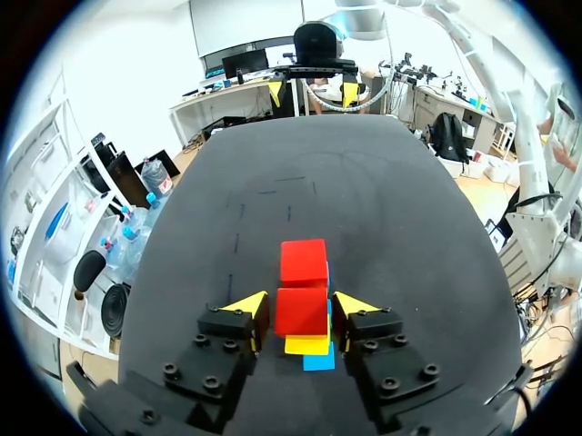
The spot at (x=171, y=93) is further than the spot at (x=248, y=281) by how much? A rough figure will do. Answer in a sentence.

It's 153 cm deeper.

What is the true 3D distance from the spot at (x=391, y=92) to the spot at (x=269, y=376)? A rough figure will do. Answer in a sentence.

I'd say 282 cm.

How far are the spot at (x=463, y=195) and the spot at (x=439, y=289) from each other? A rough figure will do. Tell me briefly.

25 cm

